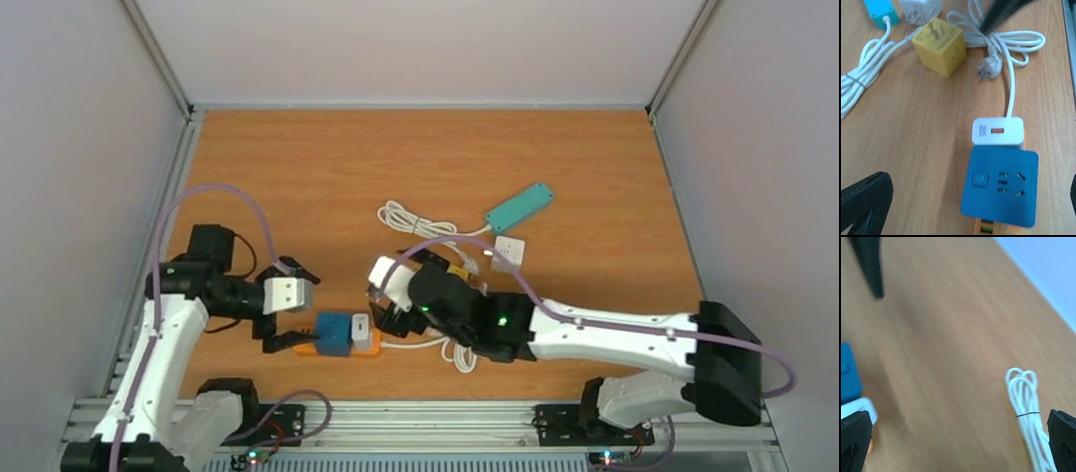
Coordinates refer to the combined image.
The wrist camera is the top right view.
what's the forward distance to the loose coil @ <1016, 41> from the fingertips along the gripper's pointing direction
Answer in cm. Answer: 26.6 cm
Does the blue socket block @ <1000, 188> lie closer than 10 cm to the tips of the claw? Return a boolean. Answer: True
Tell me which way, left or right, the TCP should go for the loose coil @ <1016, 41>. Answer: Right
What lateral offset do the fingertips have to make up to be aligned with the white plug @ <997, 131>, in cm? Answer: 1.5 cm right
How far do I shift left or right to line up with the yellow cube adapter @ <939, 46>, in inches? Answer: 2.6 in left
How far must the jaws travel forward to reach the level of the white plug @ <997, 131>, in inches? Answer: 3.5 in
